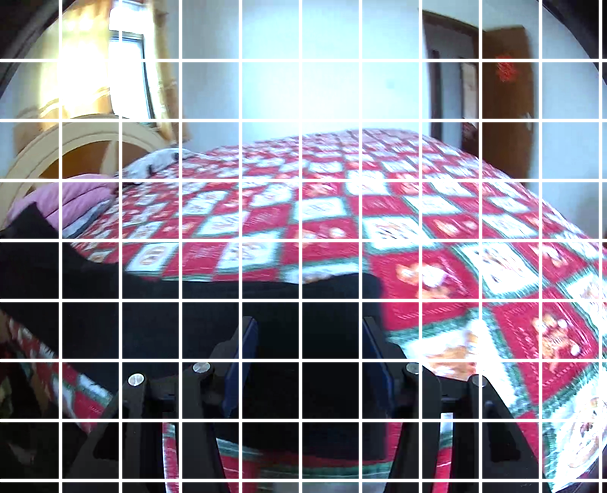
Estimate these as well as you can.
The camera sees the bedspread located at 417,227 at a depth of eleven inches.
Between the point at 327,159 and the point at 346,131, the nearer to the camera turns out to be the point at 327,159.
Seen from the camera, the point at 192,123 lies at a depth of seventy-seven inches.
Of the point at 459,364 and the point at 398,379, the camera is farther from the point at 459,364.
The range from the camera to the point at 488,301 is six inches.
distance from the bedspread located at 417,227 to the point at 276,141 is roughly forty-five inches
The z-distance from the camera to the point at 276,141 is forty-seven inches.
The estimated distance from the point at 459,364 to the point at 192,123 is one hundred eight inches.
